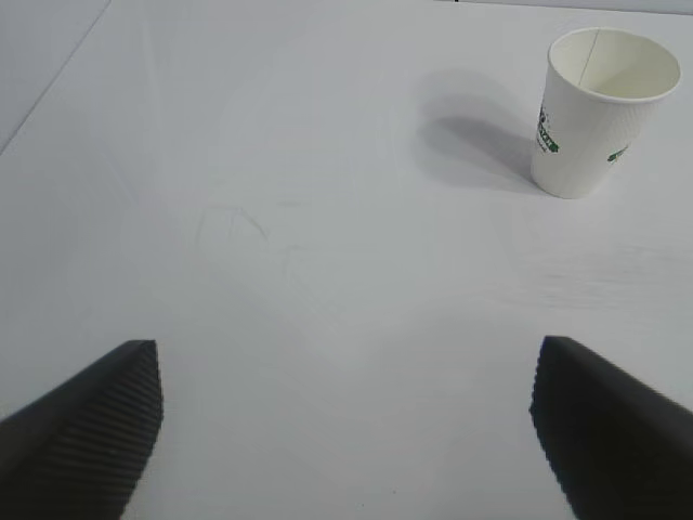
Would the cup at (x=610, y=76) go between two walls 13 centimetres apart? yes
